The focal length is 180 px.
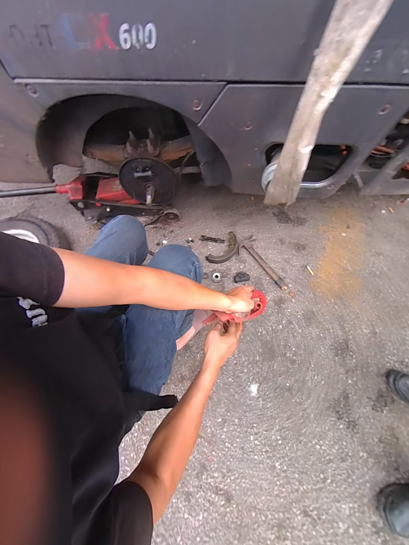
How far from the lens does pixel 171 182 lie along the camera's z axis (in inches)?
28.37

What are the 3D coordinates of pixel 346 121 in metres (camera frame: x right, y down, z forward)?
(0.354, -0.377, 0.445)

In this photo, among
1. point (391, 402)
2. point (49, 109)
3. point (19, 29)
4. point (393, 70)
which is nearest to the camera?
point (19, 29)

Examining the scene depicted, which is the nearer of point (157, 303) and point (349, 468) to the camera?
point (157, 303)

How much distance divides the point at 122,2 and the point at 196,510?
127.2 cm

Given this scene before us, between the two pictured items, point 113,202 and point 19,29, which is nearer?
point 19,29

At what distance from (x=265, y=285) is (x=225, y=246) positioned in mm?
278

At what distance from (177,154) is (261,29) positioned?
1.328ft

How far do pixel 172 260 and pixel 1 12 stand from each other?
19.36 inches

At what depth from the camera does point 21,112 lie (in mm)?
420

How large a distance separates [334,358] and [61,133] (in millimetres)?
1302

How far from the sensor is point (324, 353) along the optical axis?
759mm

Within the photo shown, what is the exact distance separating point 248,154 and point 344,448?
42.27 inches

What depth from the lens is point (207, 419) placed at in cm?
68.1

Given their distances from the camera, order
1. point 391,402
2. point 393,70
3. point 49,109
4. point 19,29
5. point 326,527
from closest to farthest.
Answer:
point 19,29
point 393,70
point 49,109
point 326,527
point 391,402

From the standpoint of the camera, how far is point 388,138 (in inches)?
25.01

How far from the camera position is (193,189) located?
1.043 metres

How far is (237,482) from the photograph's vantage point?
0.617m

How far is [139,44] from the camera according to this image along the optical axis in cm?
32.3

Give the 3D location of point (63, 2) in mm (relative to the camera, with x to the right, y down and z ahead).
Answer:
(-228, -435, 288)

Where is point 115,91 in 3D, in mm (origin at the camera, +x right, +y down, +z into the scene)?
(-195, -398, 392)

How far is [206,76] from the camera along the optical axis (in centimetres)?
36.4

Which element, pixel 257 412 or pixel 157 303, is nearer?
pixel 157 303
